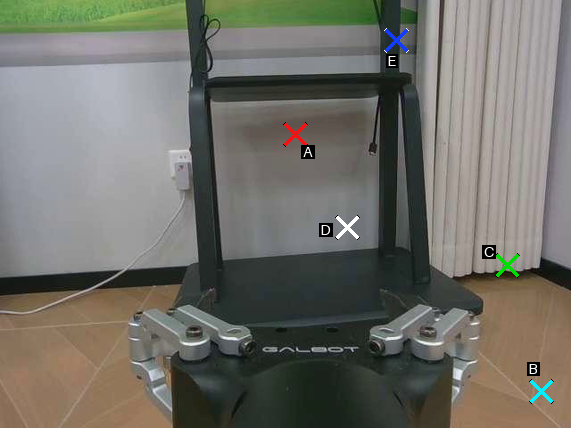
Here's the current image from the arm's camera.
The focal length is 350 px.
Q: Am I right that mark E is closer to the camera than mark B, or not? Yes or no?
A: No.
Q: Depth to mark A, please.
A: That's 109.9 centimetres.
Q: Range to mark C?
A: 106.9 centimetres or so.
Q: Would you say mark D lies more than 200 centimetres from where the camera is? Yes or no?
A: No.
